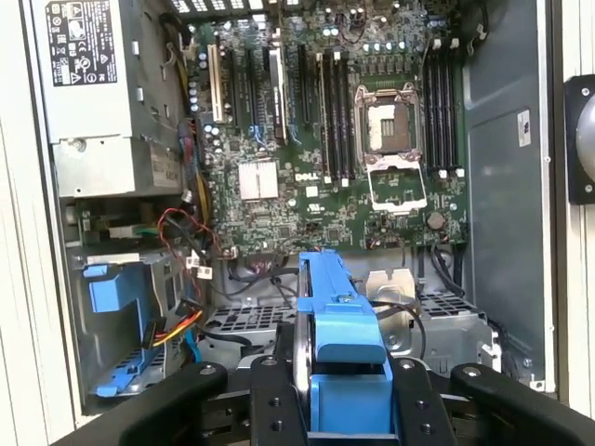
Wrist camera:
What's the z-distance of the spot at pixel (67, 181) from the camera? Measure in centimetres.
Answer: 29.3
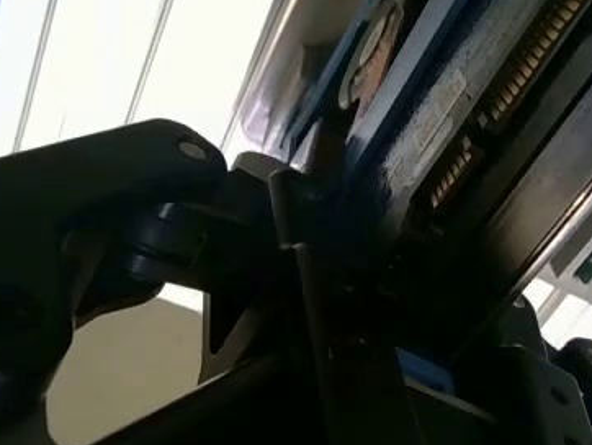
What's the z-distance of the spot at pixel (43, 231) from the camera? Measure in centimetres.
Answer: 8.3
